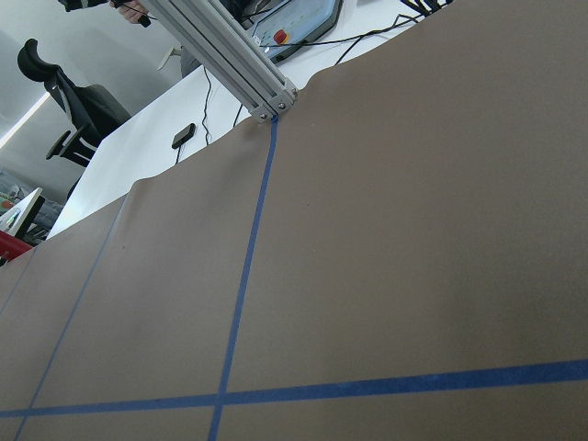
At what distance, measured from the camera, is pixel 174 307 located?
19.53 inches

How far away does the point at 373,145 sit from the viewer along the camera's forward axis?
41.9 centimetres

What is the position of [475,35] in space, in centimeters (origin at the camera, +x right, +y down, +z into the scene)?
(17.5, -17.8, 40.9)

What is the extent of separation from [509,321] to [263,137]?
0.41 metres

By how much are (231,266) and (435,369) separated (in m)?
0.26

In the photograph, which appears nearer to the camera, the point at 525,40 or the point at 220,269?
the point at 525,40

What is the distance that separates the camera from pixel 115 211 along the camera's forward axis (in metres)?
0.81

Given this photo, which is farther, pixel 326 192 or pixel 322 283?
pixel 326 192

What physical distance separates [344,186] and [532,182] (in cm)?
16.9

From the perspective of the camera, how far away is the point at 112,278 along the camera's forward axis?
0.65m

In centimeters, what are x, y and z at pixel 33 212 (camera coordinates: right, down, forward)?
(-126.1, -3.1, 204.5)

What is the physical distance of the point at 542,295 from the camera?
0.25 meters

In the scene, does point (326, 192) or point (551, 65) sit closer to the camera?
point (551, 65)

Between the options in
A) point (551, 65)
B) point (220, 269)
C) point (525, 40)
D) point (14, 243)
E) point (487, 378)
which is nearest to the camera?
point (487, 378)

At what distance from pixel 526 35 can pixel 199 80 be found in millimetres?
1090

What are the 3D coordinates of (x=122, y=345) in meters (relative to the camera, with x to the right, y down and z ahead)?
(-0.212, 0.157, 0.524)

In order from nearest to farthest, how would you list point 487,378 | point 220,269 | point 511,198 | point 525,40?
1. point 487,378
2. point 511,198
3. point 525,40
4. point 220,269

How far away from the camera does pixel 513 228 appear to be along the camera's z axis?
0.28 metres

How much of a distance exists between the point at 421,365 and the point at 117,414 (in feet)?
1.14

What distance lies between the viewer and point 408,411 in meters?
0.26

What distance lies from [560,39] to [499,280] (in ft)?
0.71

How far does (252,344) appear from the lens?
379 mm

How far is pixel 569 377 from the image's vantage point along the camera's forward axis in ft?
0.71
